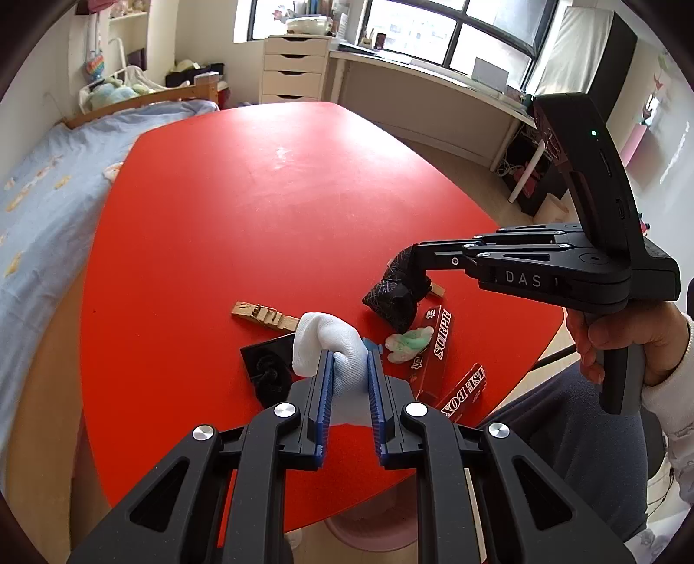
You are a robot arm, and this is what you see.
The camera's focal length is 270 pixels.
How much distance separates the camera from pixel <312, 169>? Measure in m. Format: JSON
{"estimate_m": 0.338}
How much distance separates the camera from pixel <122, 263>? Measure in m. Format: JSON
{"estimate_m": 0.197}
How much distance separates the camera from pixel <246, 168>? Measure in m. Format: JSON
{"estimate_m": 0.321}
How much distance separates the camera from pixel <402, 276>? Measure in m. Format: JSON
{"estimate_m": 0.196}
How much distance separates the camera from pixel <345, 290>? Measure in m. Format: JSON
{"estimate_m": 0.227}
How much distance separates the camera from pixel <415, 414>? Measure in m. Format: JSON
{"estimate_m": 0.075}
